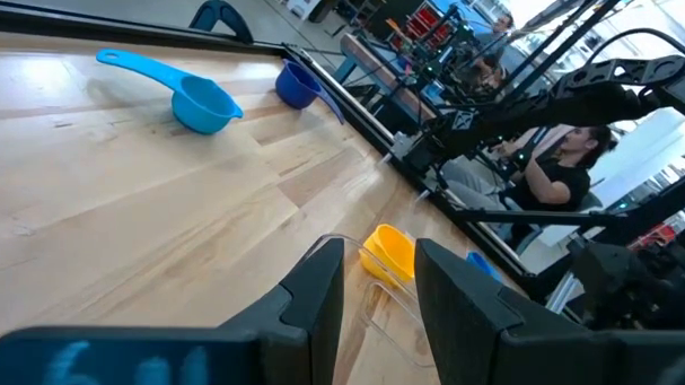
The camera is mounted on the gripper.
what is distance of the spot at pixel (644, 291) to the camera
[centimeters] about 29.5 centimeters
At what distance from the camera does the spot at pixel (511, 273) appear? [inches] about 30.0 inches
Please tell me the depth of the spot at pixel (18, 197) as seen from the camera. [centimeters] about 22.8 centimeters
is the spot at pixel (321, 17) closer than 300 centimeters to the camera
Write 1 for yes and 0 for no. 0
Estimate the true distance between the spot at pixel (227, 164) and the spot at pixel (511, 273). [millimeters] about 640 millimeters
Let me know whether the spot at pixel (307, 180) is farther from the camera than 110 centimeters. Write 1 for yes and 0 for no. 0
